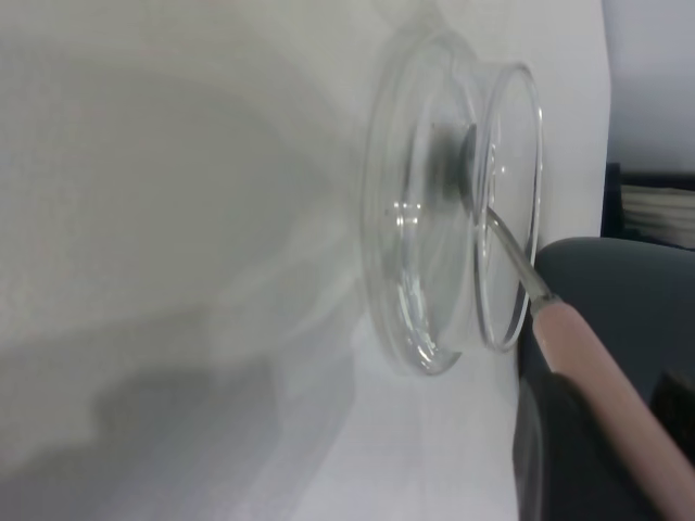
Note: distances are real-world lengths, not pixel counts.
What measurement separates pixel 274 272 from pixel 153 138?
0.038 m

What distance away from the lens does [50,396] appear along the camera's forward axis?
7.9 cm

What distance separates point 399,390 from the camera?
186 mm

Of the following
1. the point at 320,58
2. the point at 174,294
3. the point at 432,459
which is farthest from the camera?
the point at 432,459

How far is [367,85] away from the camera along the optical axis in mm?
151

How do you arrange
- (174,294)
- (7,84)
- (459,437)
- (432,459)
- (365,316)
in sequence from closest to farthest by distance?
(7,84), (174,294), (365,316), (432,459), (459,437)

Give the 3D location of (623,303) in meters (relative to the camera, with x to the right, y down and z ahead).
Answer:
(0.121, 0.016, 0.301)

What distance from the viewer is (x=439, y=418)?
0.733 ft

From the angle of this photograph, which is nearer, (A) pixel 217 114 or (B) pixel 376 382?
(A) pixel 217 114

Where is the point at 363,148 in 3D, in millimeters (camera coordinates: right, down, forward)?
(2, -27, 151)

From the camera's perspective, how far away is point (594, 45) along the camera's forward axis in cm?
60.9

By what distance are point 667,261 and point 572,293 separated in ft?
0.153

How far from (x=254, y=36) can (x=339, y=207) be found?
43 mm

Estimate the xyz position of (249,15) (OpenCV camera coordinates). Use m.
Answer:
(-0.017, -0.041, 0.109)

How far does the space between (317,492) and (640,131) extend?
3.405 ft

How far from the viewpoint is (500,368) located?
0.299 m

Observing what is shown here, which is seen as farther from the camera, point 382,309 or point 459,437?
point 459,437

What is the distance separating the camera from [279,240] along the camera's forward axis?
0.401 ft

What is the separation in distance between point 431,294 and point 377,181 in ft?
0.182

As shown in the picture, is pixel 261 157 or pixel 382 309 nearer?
pixel 261 157

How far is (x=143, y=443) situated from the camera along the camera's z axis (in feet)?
0.309

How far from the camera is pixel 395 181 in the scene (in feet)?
0.558

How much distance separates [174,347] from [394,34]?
3.95 inches
